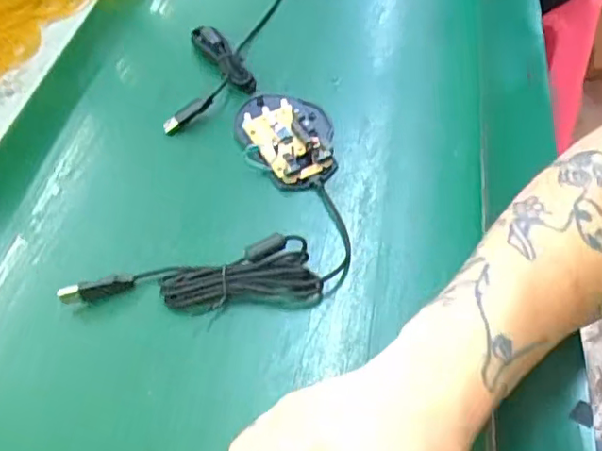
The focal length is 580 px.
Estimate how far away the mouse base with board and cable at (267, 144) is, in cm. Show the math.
Edges: (292, 98), (87, 304)
Actual size ≈ 21.7 cm
Size in the image = √((292 - 87)² + (304 - 98)²) = 291 px
Depth = focal length · actual size / size in the image = 580 · 21.7 / 291 = 43.3 cm
